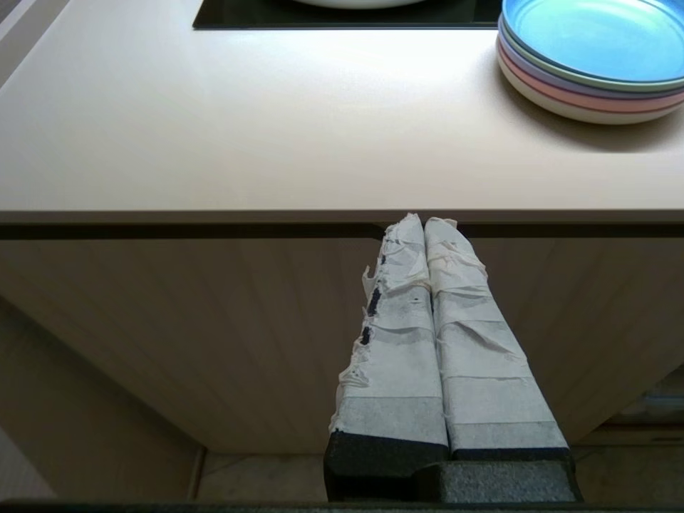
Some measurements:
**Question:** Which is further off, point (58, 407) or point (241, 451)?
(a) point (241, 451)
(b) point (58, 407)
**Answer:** a

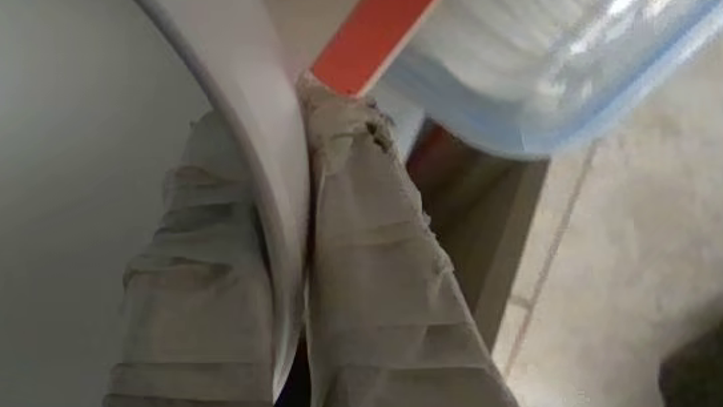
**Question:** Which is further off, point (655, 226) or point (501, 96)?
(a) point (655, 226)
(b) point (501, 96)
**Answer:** a

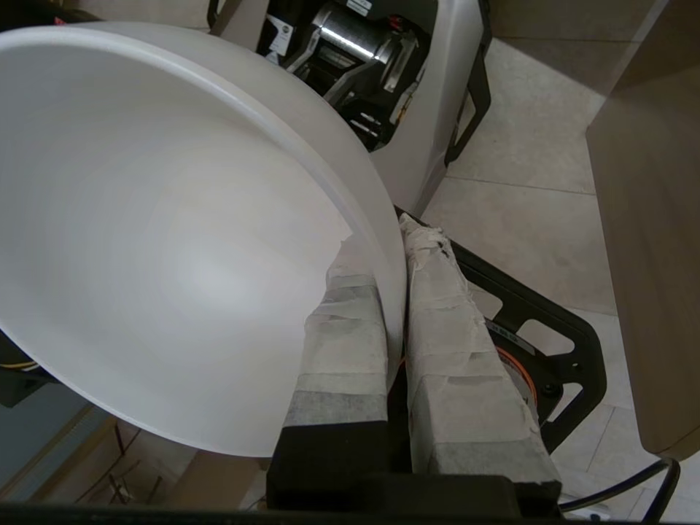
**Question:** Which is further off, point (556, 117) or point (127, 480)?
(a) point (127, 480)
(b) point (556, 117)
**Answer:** a

